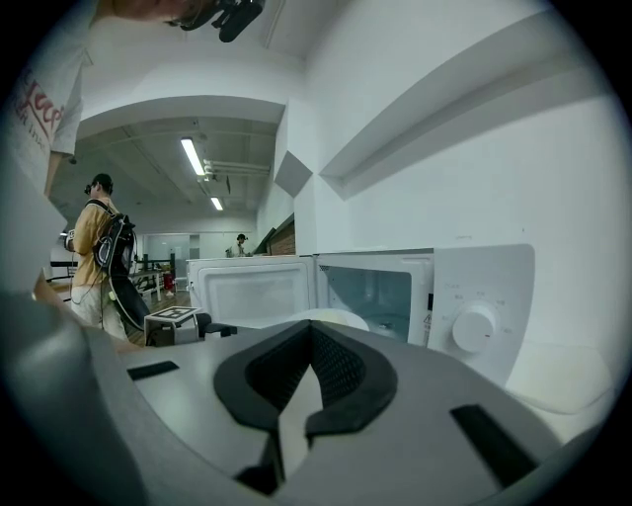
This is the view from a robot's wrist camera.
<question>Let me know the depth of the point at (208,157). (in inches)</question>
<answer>Estimated at 104.8 inches.</answer>
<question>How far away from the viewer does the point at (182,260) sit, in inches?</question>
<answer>The depth is 184.2 inches.</answer>
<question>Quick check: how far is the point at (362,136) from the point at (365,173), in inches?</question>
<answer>Approximately 8.1 inches.</answer>
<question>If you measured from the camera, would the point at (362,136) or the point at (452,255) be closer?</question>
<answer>The closer one is the point at (452,255).</answer>
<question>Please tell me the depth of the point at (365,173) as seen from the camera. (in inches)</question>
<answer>27.6 inches, roughly.</answer>
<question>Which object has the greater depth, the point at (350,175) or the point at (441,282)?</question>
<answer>The point at (350,175) is further.</answer>
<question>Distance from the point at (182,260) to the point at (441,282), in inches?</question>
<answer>The distance is about 275.0 inches.</answer>
